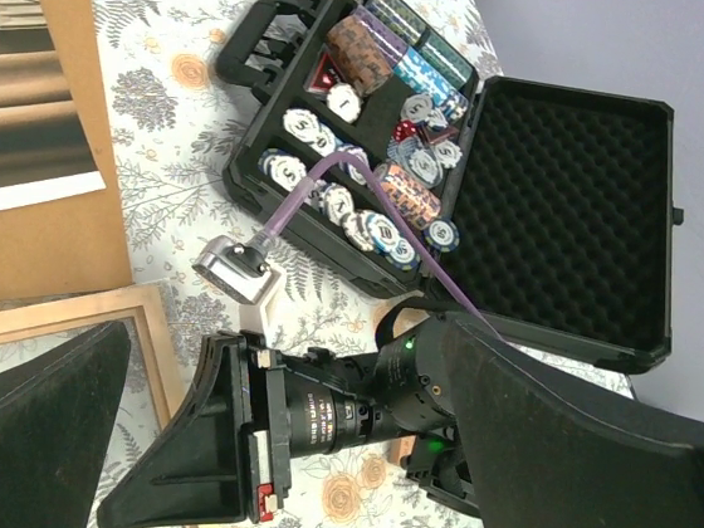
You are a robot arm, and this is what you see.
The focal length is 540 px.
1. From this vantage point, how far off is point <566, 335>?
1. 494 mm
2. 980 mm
1.
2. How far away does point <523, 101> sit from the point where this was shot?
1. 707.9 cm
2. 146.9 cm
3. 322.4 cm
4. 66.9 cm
4.
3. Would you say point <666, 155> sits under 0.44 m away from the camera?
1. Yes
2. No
2.
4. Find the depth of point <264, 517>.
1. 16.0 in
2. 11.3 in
2.
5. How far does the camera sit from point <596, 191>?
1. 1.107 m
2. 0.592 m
2.
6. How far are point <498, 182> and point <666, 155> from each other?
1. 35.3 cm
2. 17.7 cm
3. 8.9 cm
2.
